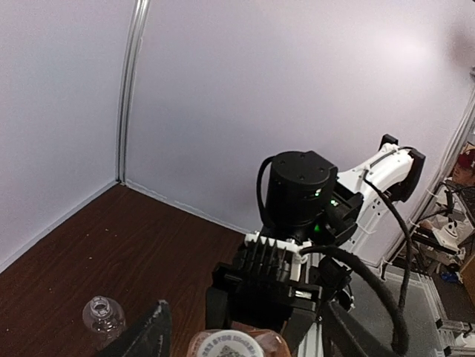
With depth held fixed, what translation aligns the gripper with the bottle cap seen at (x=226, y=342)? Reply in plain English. Needs 8 mm left and 7 mm down to point at the bottle cap seen at (x=226, y=342).
